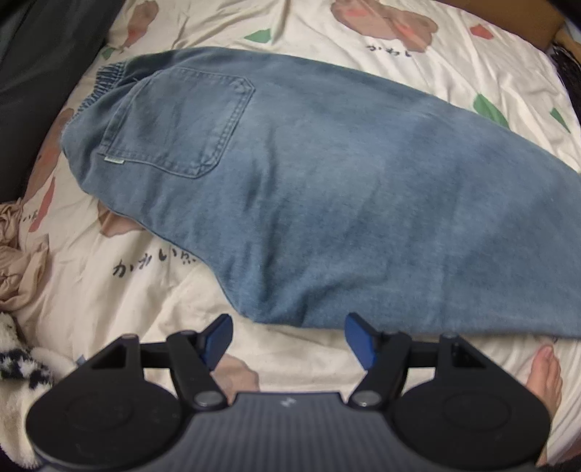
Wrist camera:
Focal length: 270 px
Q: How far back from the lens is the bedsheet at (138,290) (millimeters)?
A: It's about 234 millimeters away.
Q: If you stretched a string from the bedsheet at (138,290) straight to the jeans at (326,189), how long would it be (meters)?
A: Just about 0.200 meters.
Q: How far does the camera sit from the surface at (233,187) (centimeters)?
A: Depth: 22.6 centimeters.
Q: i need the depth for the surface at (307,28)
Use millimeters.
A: The camera is 284 millimeters from the surface at (307,28).
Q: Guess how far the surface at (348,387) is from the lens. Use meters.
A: The depth is 0.205 meters.
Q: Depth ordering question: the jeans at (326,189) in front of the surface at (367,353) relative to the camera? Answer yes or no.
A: No.
